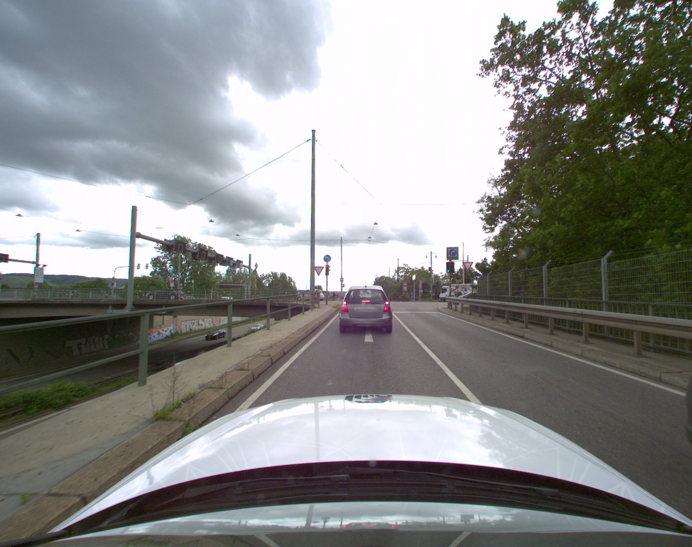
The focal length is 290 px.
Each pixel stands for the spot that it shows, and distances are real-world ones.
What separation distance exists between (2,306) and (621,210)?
141 ft

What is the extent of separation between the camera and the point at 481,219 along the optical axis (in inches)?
741

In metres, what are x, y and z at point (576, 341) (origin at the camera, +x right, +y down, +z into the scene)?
(5.62, 1.65, 6.65)

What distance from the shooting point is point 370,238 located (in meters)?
40.4

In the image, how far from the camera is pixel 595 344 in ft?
20.7

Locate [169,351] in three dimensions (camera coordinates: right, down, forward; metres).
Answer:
(-23.04, 10.22, 39.40)

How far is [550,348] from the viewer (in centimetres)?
669

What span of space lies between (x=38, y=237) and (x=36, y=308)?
32343 millimetres

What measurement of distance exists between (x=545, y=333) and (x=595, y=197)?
14.1ft

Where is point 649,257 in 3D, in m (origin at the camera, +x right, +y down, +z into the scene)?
(7.00, -0.36, 6.24)

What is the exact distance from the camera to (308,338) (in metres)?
8.46

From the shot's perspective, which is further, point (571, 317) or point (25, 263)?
point (25, 263)

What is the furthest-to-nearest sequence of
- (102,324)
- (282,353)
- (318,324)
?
(102,324)
(318,324)
(282,353)

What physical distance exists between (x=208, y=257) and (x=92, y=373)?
1558 cm

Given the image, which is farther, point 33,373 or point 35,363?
point 35,363

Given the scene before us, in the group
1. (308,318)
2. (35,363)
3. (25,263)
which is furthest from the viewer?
(25,263)

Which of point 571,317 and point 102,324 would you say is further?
point 102,324

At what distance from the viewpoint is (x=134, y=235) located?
82.8 ft

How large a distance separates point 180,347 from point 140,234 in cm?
2288

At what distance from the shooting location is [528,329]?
344 inches

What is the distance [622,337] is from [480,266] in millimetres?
15359

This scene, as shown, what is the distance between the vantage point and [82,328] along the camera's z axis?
36705 mm

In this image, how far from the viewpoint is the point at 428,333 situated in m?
9.22
